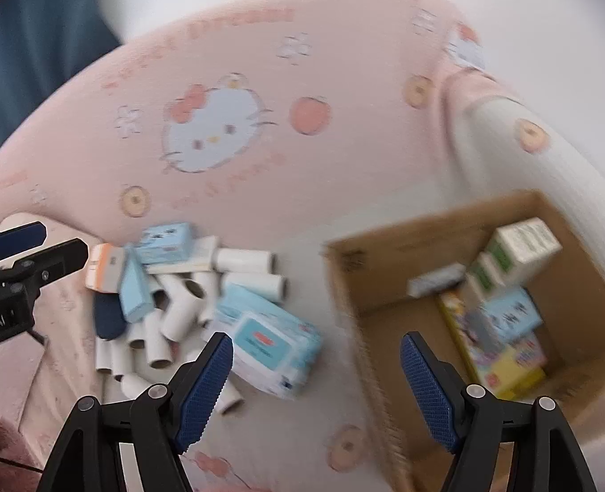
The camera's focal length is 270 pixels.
- Is it the case that the surface at (x=171, y=213) lies farther from the camera than the wipes pack located at (x=268, y=349)? Reply YES or NO.
= YES
- Which is at a greater distance from the camera, the bedsheet located at (x=313, y=71) or the cardboard box located at (x=482, y=312)?
= bedsheet
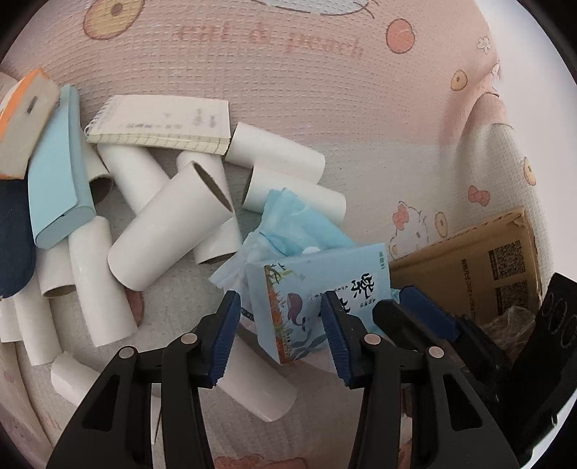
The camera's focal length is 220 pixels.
- Is it the case that the surface at (x=290, y=333) lies farther from the camera than the surface at (x=454, y=160)? Reply YES or NO.
= NO
- Which is at a greater distance from the camera, the tissue box located at (x=317, y=299) or the surface at (x=459, y=185)?
= surface at (x=459, y=185)
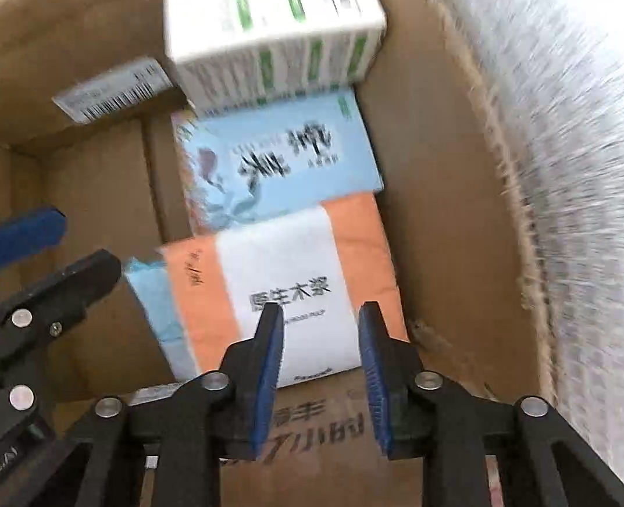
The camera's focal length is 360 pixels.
- Is it the case that the surface at (x=542, y=446) lies farther from the camera than the surface at (x=92, y=152)? Reply YES or NO.
= NO
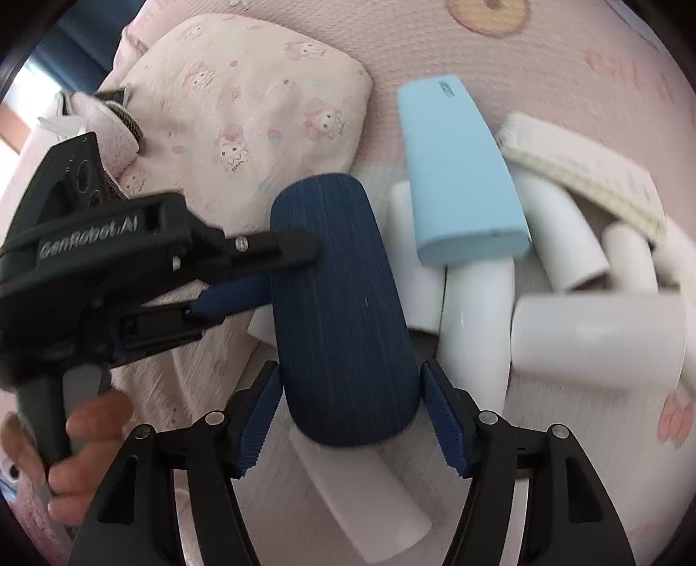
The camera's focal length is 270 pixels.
- Is it the case that the pale pink cartoon-bunny pillow located at (x=244, y=109) lies farther from the camera than the surface at (x=282, y=306)? Reply YES or NO.
= YES
